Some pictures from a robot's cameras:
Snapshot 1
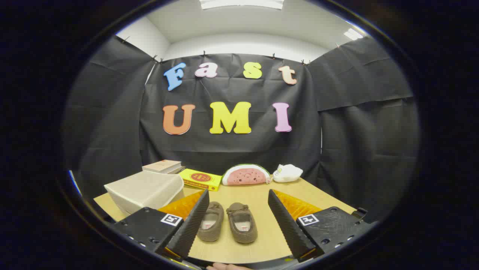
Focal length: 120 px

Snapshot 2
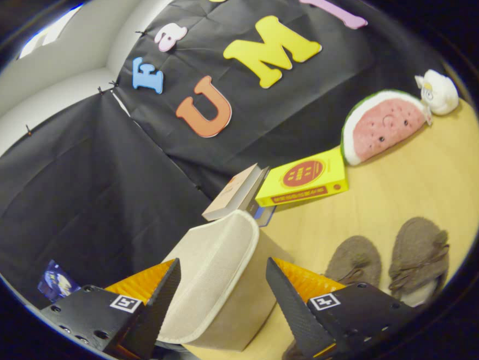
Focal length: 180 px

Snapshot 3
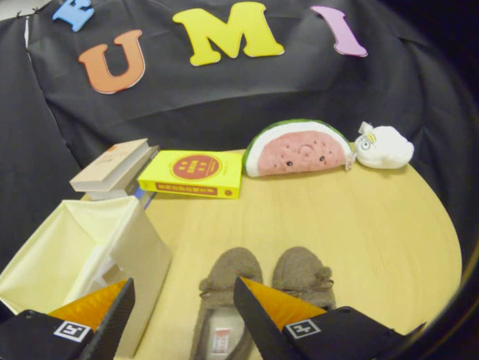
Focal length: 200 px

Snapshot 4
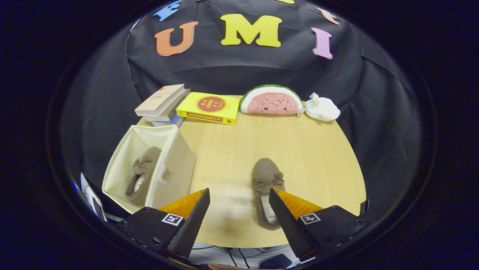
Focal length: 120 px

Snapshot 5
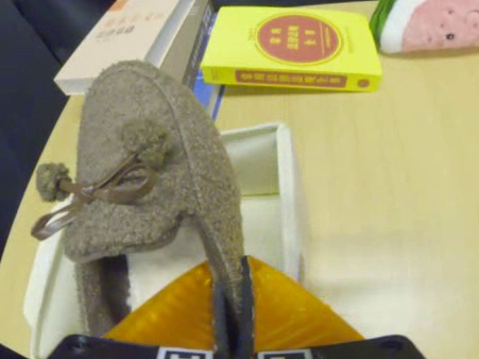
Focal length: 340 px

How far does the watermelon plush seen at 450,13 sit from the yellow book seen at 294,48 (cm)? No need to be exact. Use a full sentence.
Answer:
Taking depth into account, the yellow book seen at 294,48 and the watermelon plush seen at 450,13 are 26 centimeters apart.
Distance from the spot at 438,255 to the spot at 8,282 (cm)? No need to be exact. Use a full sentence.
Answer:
Going straight from the spot at 8,282 to the spot at 438,255 covers 57 centimeters.
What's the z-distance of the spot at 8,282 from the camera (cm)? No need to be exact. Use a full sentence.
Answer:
The spot at 8,282 lies at roughly 41 centimeters from the camera.
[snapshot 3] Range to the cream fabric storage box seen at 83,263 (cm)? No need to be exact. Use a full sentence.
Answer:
The z-distance from the camera to the cream fabric storage box seen at 83,263 is 29 centimeters.
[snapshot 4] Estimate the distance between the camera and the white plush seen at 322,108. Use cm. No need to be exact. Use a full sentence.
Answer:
Looking through the camera, the white plush seen at 322,108 is about 47 centimeters away.
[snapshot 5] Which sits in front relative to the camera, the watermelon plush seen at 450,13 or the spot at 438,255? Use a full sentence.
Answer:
From the camera's viewpoint, the closer of the watermelon plush seen at 450,13 and the spot at 438,255 is the spot at 438,255.
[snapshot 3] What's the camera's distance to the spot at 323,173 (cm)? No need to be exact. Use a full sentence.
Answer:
As far as I can tell, the spot at 323,173 is 54 centimeters from the camera.
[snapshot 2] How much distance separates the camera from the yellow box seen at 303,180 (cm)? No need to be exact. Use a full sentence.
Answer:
The z-distance from the camera to the yellow box seen at 303,180 is 45 centimeters.
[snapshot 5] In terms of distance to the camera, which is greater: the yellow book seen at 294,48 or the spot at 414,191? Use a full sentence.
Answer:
Ranking the yellow book seen at 294,48 and the spot at 414,191 by depth, the farther comes out as the yellow book seen at 294,48.
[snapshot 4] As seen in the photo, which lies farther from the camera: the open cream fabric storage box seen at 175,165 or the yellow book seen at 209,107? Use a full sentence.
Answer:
Comparing the open cream fabric storage box seen at 175,165 with the yellow book seen at 209,107, the object at greater depth is the yellow book.
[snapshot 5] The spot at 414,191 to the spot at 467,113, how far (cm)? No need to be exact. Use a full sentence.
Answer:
From the spot at 414,191 to the spot at 467,113 it is 17 centimeters.
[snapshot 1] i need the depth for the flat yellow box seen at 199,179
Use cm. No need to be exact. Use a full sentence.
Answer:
Along the camera's viewing axis, the flat yellow box seen at 199,179 is 64 centimeters out.
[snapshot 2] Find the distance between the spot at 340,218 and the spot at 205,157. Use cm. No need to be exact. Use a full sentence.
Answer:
distance from the spot at 340,218 to the spot at 205,157 is roughly 86 centimeters
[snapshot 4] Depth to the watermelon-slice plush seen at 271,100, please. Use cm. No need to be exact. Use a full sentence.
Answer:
The distance from the camera to the watermelon-slice plush seen at 271,100 is 49 centimeters.
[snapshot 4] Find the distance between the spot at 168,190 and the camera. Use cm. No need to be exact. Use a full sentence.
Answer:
The distance between the camera and the spot at 168,190 comes out to 19 centimeters.
